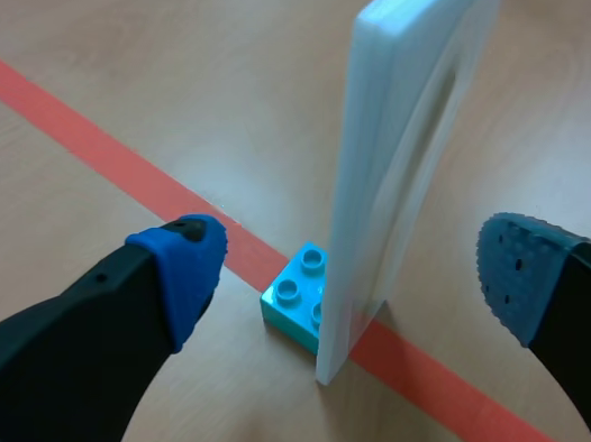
What distance is the turquoise studded brick from the camera at in metres? Roughly is fine.
Answer: 0.16m
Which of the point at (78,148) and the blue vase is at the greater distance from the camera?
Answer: no blue vase visible
